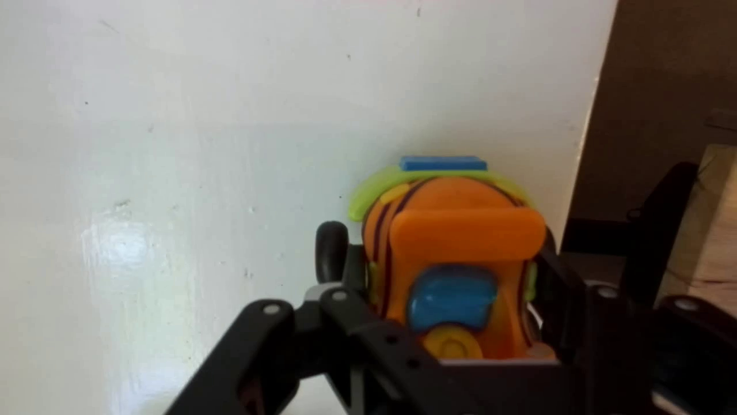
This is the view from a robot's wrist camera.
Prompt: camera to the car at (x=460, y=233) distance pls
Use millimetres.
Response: Approximately 133 mm

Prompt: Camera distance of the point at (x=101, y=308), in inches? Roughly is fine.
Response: Approximately 8 in

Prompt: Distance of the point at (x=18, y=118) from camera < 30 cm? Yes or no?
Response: Yes

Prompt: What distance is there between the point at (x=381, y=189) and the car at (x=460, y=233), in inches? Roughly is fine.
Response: Approximately 2 in

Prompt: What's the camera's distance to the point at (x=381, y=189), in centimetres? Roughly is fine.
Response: Approximately 17 cm

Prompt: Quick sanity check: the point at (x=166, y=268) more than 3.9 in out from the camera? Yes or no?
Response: Yes

